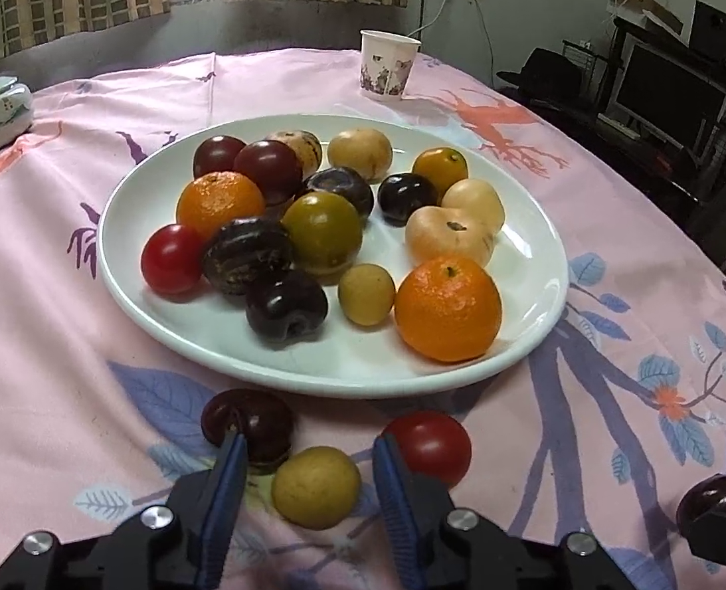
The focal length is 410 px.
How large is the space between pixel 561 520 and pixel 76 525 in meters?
0.186

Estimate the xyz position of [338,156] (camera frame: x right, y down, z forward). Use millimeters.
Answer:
(-15, -96, 272)

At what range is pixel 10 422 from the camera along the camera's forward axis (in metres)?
0.122

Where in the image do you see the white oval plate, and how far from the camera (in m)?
[528, 235], 0.236 m

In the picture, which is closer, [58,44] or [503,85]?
[58,44]

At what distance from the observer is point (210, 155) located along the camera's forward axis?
22.4 centimetres

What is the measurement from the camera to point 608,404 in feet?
0.584

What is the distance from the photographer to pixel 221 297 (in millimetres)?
184

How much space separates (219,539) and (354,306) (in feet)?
0.374

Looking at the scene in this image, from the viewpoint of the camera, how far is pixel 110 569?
5.0cm

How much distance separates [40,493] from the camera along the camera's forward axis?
105mm

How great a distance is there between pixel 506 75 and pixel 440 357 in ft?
4.376

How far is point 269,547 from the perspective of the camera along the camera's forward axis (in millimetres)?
111

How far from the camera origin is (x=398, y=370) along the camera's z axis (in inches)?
6.49

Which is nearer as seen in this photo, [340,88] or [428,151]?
[428,151]

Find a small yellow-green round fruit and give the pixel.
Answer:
(317, 486)

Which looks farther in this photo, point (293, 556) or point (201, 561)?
point (293, 556)

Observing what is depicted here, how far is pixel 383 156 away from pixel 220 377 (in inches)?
7.41

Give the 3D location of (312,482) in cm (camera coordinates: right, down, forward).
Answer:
(-1.4, 5.6, 11.3)
